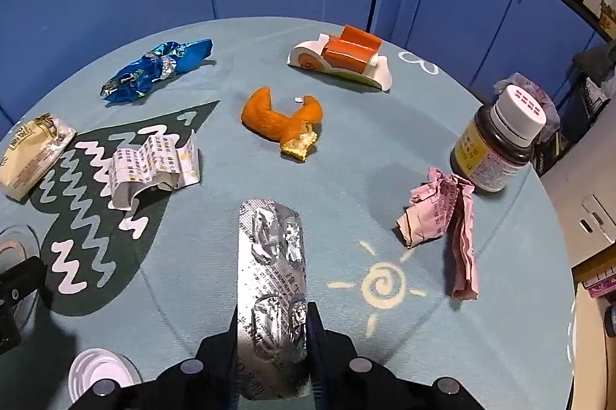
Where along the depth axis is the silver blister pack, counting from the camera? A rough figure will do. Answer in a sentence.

The estimated depth of the silver blister pack from the camera is 11 cm.

